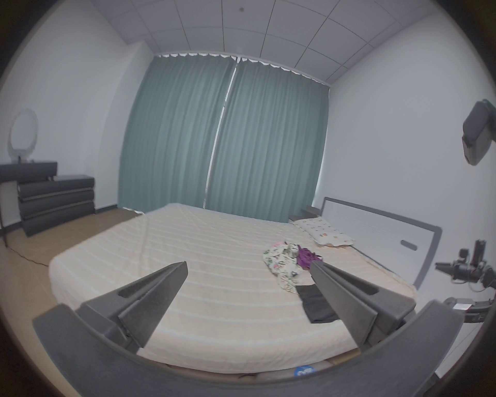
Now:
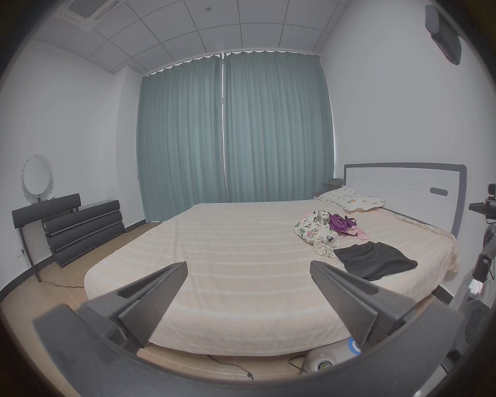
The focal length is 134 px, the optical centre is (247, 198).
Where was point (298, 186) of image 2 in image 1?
[276, 207]
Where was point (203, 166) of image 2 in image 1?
[188, 165]
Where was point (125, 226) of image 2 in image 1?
[96, 207]
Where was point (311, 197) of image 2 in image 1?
[286, 220]
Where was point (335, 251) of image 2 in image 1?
[296, 287]
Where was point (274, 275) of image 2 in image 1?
[234, 302]
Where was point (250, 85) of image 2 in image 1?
[256, 97]
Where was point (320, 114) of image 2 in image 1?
[314, 142]
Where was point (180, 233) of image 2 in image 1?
[149, 235]
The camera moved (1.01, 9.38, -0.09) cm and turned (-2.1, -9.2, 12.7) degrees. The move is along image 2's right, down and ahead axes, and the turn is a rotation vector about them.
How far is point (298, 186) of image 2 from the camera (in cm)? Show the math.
Same point in image 1: (276, 207)
Lens distortion: small
With the camera's turn undone = (276, 207) rotated by (2.1, 9.2, -12.7) degrees = (300, 193)
Parallax in y = 193 - 186 = 7 px, too small to triangulate
Depth by eye ≈ 194.4 cm
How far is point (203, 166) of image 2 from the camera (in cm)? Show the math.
Same point in image 1: (188, 165)
Lens distortion: small
With the camera's turn undone = (188, 165) rotated by (2.1, 9.2, -12.7) degrees = (206, 173)
Parallax in y = 173 - 166 = 7 px, too small to triangulate
Depth by eye ≈ 193.5 cm
